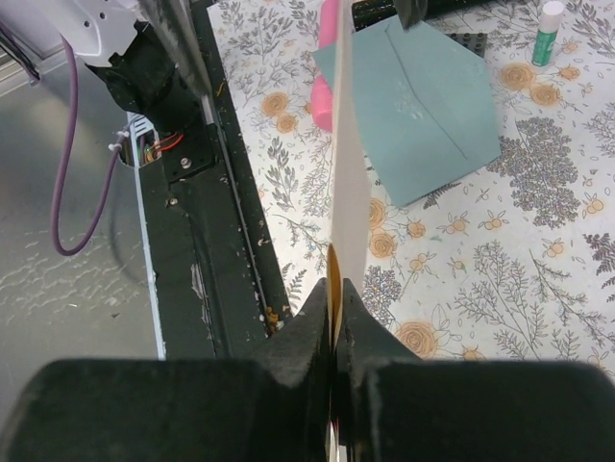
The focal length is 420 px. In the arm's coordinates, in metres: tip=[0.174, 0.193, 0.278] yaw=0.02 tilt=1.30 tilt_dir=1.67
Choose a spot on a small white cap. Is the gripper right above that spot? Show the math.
Small white cap: pixel (553, 28)
Going straight down, the gripper lands at: (412, 367)
Error right in the picture ≈ 0.171 m
Error up in the picture ≈ 0.316 m
Picture right, in the arm's axes = (cos(yaw), sin(yaw)) = (cos(0.02), sin(0.02)) = (1.000, 0.020)
Picture up, in the arm's axes = (-sin(yaw), cos(yaw)) = (-0.020, 1.000)
Move = error right · picture right + error up · picture up = 0.171 · (1.000, 0.020) + 0.316 · (-0.020, 1.000) = (0.165, 0.319) m
Goal = tip + move = (0.174, 0.193) + (0.165, 0.319) = (0.339, 0.512) m
Length of the move = √(0.165² + 0.319²) = 0.359 m
Lined up (within 0.02 m)? 0.359 ≥ 0.02, so no
